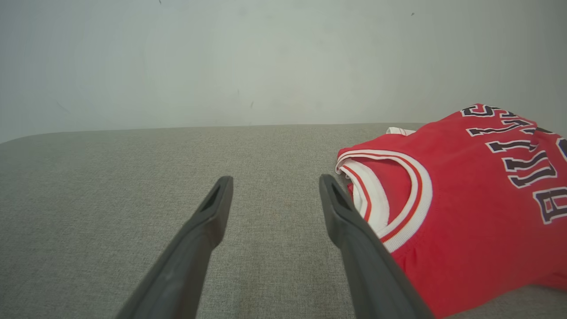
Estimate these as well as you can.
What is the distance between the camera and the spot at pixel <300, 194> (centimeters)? Roughly 24.6 cm.
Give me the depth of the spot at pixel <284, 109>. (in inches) Roughly 21.5 in from the viewpoint.
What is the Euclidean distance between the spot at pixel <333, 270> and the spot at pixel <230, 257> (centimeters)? Roughly 8.4 cm in a straight line.
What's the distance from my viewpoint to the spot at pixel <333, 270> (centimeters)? The depth is 17.5 cm.
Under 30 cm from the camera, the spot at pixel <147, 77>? No.
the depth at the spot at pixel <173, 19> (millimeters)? It's 460 mm away.
